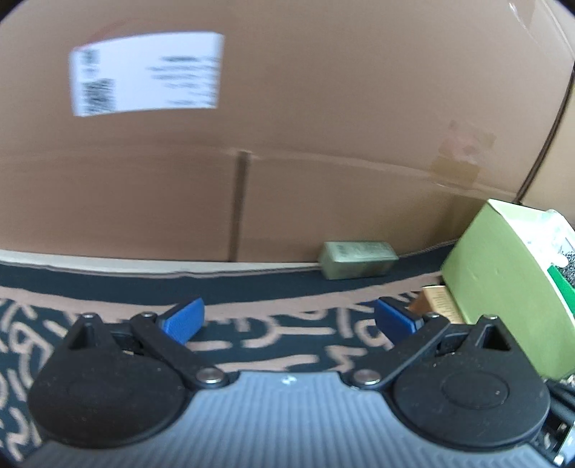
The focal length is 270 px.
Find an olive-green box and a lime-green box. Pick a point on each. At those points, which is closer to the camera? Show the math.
Olive-green box: pixel (359, 259), depth ≈ 24.5 cm
Lime-green box: pixel (503, 288), depth ≈ 18.7 cm
Compare the depths: 18.7 < 24.5
Answer: lime-green box
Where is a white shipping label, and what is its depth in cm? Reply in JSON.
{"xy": [147, 72], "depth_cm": 11.4}
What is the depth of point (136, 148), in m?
0.142
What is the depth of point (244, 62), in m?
0.127
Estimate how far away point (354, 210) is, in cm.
23.0
